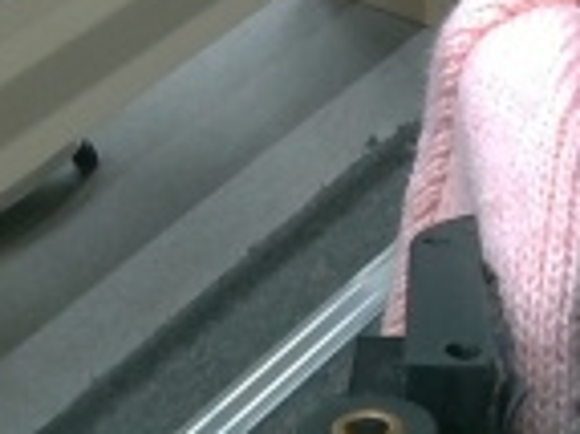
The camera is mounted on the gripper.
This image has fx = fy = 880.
Seen from the camera, of the point at column 42, row 322 and the point at column 180, row 379 the further one is the point at column 42, row 322.
Seen from the camera, of the point at column 46, row 62 and the point at column 87, row 180 the further one is the point at column 87, row 180.
Seen from the camera, of the point at column 521, row 168 and the point at column 212, row 164 the further one is the point at column 212, row 164.
The z-distance from the camera to the point at column 338, row 217 is 5.0 ft.
The point at column 87, row 180 and the point at column 212, row 164 are 0.9 ft apart.
